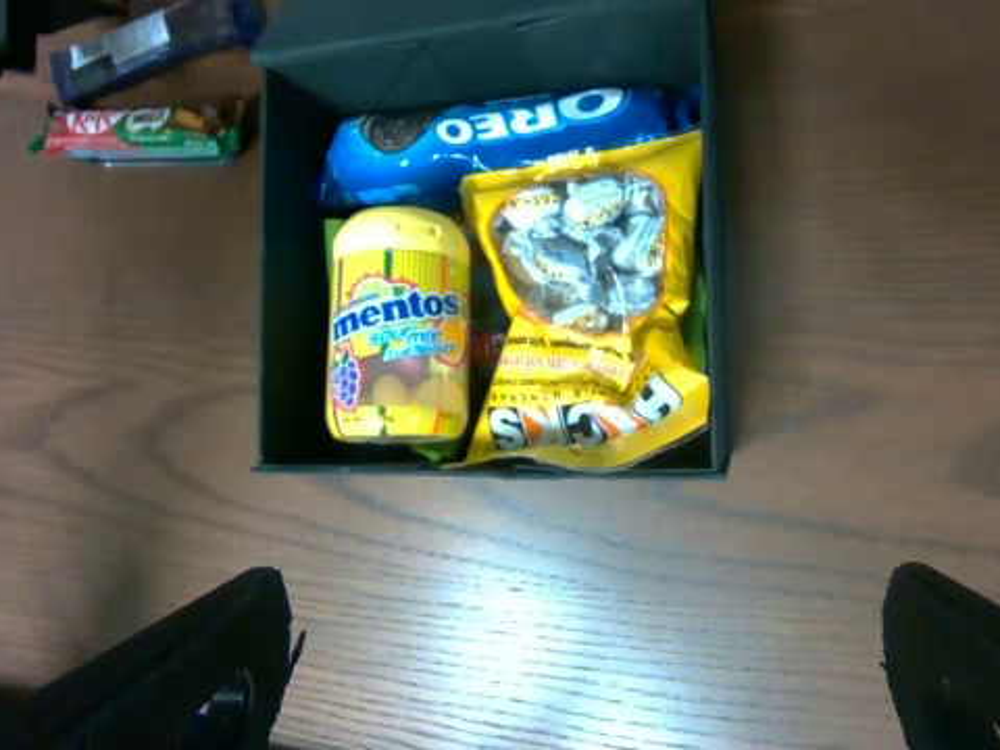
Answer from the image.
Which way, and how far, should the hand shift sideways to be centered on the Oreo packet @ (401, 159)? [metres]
0.084 metres to the left
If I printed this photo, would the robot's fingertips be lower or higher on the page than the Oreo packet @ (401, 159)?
lower
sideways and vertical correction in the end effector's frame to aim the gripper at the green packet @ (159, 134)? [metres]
0.237 metres to the left, 0.036 metres up
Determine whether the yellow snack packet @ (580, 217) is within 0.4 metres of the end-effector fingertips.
yep
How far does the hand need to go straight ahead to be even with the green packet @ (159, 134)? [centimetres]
32.5 centimetres
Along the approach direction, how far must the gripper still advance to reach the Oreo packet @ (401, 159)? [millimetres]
257 millimetres
